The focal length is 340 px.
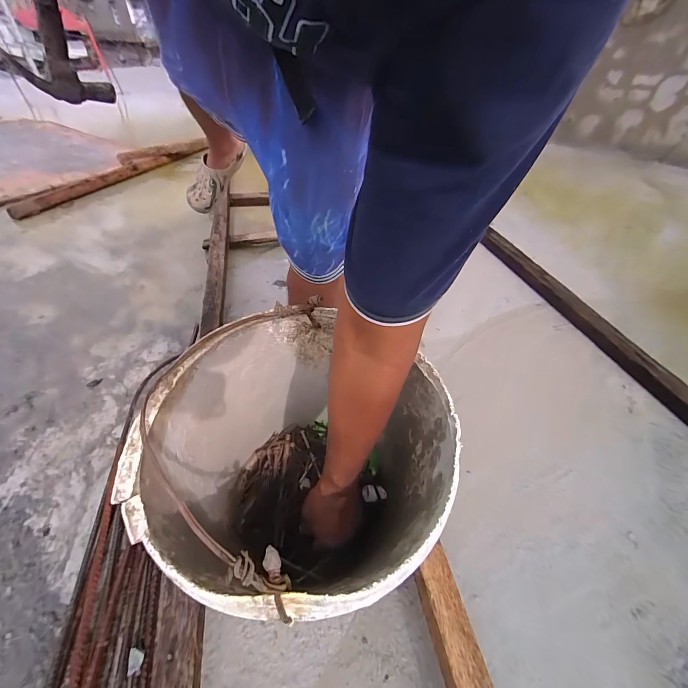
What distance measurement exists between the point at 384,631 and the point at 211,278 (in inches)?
36.28

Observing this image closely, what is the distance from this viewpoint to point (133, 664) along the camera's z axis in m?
0.463

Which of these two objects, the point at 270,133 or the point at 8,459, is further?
the point at 8,459

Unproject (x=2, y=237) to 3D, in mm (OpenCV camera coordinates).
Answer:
(-1236, -384, 1222)

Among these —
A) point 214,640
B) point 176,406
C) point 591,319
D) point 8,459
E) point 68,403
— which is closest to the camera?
point 176,406

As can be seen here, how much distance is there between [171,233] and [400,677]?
1.496 m

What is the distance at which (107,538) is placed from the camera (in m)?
0.562

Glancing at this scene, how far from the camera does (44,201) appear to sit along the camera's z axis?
139.6 cm

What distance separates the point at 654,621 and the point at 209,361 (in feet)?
2.670

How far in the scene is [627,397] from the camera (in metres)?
0.878

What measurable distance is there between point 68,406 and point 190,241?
2.574 ft

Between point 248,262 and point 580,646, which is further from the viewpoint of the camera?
point 248,262

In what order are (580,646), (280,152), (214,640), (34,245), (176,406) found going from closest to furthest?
(176,406), (280,152), (214,640), (580,646), (34,245)

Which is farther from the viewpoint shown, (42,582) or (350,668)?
(42,582)

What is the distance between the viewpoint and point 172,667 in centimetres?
42.1

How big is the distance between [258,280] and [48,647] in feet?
3.027

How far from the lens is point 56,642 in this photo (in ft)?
1.588

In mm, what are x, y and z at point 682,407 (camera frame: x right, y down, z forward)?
(841, 157, 840)

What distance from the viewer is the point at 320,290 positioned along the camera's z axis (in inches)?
22.37

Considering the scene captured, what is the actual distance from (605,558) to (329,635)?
0.528 meters

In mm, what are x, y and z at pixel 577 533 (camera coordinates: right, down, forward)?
(466, 377, 673)

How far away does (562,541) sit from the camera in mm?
673

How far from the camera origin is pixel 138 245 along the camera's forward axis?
127.5 cm
